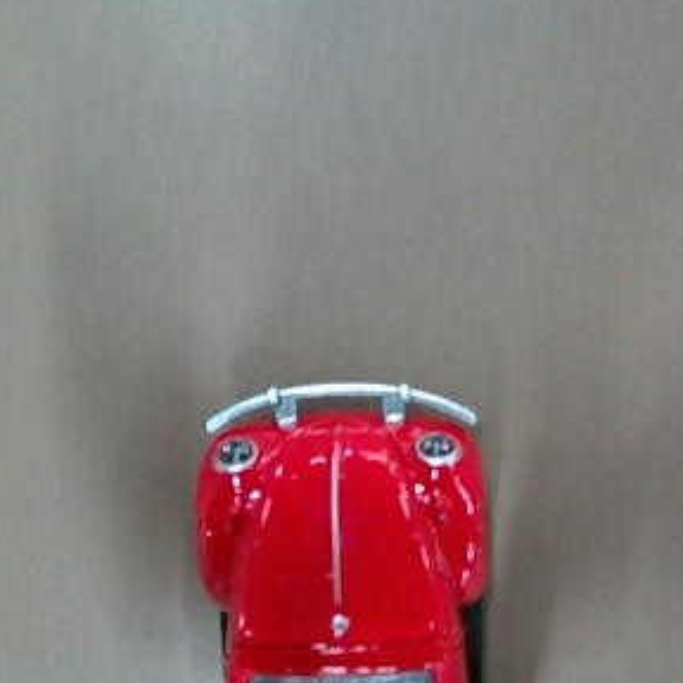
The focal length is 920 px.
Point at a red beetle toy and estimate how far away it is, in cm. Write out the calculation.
Pixel: (345, 558)
Endpoints: (228, 678), (473, 678)
Span in pixels = 473 - 228 = 245 px
Actual span ≈ 3.7 cm
Depth = focal length × actual span / span in pixels = 920 × 3.7 / 245 = 13.9 cm
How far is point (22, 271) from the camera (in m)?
0.148
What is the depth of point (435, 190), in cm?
14.9
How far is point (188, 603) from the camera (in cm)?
15.8
